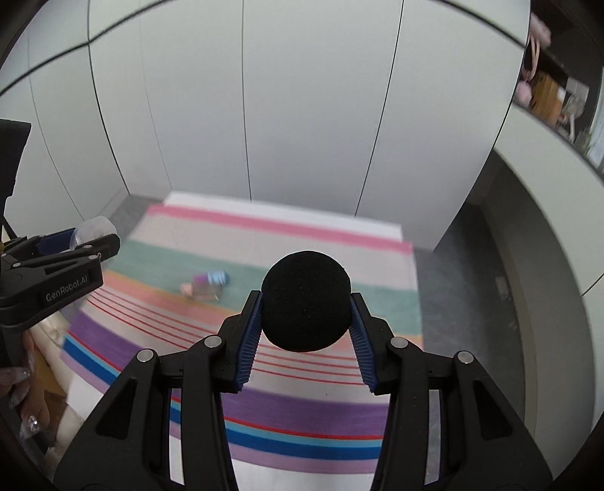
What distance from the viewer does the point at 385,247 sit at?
1.403 feet

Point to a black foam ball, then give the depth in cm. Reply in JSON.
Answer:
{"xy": [305, 300], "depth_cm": 10.6}

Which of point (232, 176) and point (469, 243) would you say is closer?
point (232, 176)

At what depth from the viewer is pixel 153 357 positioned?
0.060 metres

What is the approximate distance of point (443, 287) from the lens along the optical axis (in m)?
0.886

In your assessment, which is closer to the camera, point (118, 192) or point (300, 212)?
point (300, 212)

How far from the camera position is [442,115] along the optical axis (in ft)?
1.873

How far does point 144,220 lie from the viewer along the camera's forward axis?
1.431 feet

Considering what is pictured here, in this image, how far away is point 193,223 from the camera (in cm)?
43.7

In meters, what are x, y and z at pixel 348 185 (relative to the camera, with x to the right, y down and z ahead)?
(0.177, -0.203, 0.863)

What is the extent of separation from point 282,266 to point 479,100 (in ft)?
2.686

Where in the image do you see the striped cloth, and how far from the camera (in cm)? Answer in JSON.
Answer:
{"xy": [339, 407], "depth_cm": 24.3}

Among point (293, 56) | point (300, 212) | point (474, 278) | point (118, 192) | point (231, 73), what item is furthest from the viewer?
point (118, 192)

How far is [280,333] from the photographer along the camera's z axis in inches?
4.02

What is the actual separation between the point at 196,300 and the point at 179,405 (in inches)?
6.71

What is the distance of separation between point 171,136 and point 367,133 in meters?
0.802

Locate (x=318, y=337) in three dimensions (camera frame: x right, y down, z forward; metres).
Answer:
(0.007, 0.045, 0.100)

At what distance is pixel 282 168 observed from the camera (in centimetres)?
86.8

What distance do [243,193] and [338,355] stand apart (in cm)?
85.4

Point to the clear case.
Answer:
(94, 228)
